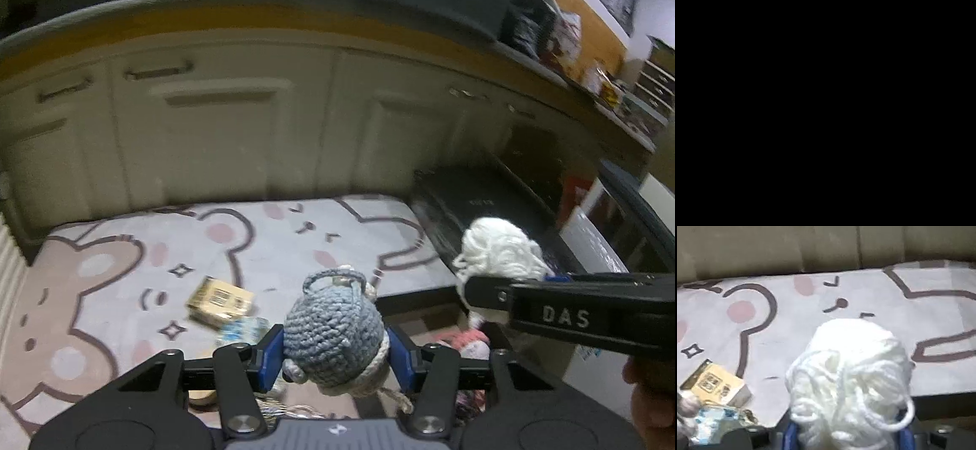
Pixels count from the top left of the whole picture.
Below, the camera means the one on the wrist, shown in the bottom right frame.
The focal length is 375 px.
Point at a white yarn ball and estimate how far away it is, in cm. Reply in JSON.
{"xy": [852, 390], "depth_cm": 12.1}
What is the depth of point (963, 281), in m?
0.553
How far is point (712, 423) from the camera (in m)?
0.347
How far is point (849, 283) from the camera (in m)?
0.566
